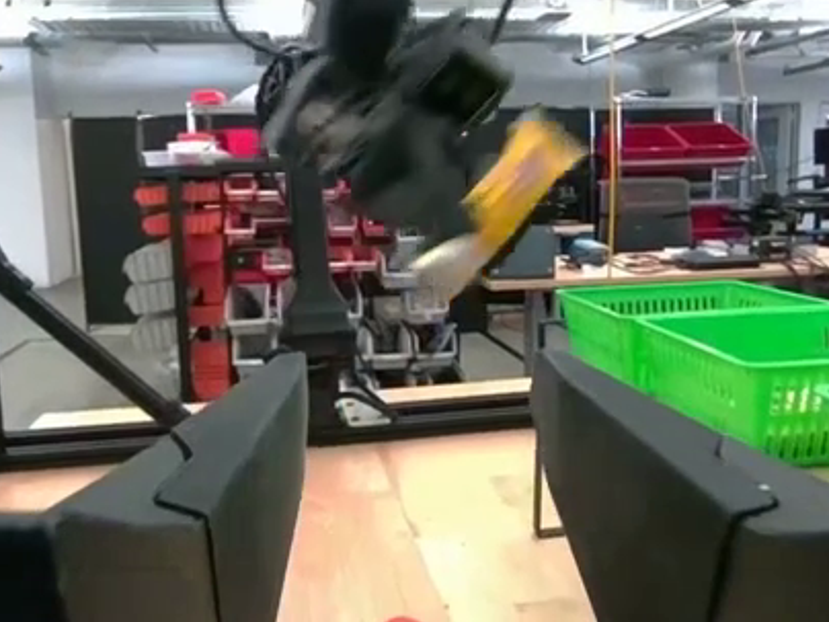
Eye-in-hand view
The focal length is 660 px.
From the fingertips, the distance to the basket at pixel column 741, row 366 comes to 26.9cm.
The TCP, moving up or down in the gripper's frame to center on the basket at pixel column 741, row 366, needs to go 10.1cm down.
